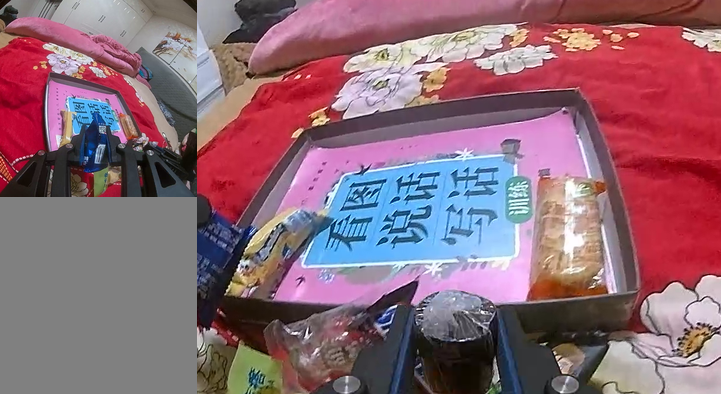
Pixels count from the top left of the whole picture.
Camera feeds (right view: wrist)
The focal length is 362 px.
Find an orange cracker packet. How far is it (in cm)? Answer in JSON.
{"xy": [568, 237], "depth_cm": 20.1}
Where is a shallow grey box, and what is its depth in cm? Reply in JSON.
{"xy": [568, 311], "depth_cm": 17.4}
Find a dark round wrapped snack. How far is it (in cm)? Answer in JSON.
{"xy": [456, 349], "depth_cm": 10.4}
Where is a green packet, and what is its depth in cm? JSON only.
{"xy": [253, 379], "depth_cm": 16.4}
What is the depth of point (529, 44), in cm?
46.8
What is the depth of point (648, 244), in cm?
21.1
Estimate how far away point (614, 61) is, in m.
0.37
